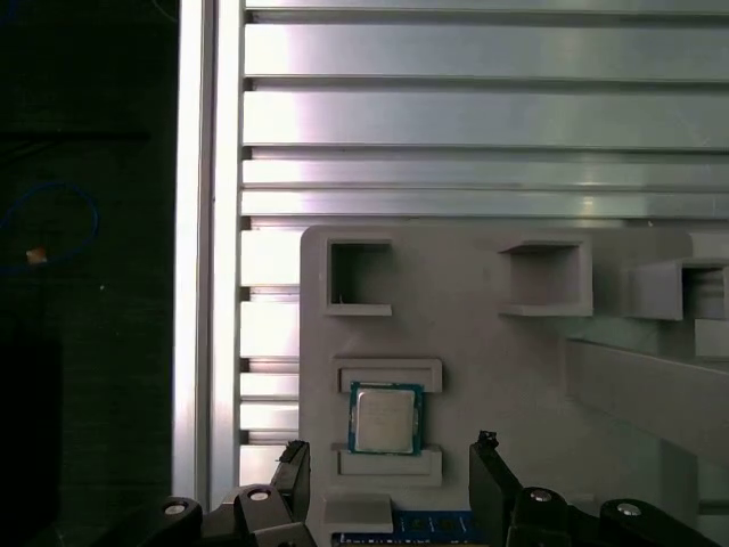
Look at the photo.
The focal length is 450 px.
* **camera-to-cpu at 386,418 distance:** 23.1 centimetres
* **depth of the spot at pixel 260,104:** 25.8 centimetres
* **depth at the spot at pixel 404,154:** 25.8 centimetres
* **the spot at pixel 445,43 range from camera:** 25.8 centimetres
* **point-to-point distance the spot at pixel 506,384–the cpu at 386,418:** 6.9 centimetres
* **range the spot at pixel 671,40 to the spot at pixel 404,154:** 16.8 centimetres
